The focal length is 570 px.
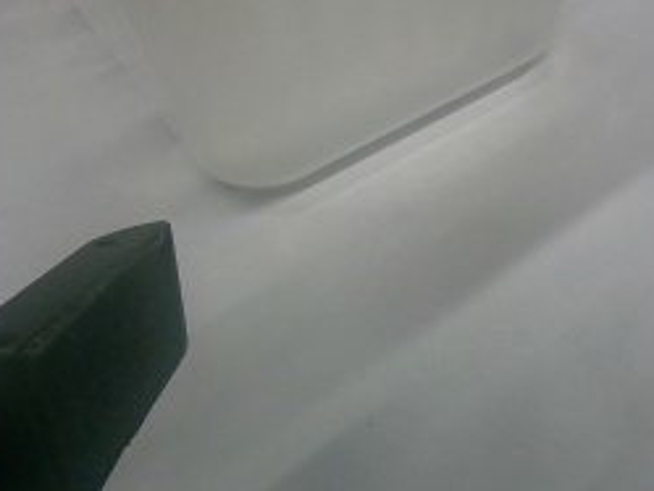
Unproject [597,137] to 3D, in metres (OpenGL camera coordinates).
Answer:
(0.087, 0.035, -0.175)

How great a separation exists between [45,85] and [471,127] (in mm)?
161

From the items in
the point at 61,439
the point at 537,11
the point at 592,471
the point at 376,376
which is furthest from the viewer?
the point at 537,11

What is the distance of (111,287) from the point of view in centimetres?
8.1

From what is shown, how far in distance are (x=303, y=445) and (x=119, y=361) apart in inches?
2.21

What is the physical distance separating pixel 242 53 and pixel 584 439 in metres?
0.116

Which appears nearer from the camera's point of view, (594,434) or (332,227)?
(594,434)

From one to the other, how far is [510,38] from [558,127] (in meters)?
0.033

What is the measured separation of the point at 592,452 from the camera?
11.4cm

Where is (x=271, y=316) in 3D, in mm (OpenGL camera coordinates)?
(-14, -18, -148)

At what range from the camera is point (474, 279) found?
5.78 inches

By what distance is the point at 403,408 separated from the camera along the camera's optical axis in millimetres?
127

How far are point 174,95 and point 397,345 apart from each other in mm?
82

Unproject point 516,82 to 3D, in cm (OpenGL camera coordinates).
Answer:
(6.7, 5.8, -19.8)

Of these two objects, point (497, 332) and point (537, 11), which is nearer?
point (497, 332)

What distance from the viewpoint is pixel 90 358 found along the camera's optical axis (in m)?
0.076

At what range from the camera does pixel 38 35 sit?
0.256 m

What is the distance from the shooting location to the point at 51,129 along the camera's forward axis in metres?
0.211

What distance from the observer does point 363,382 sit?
13.3 centimetres

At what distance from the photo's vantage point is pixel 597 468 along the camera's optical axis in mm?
112

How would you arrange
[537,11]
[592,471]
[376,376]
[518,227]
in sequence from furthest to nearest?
[537,11]
[518,227]
[376,376]
[592,471]

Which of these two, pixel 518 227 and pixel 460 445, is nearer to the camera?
pixel 460 445

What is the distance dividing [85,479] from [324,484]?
0.189 ft
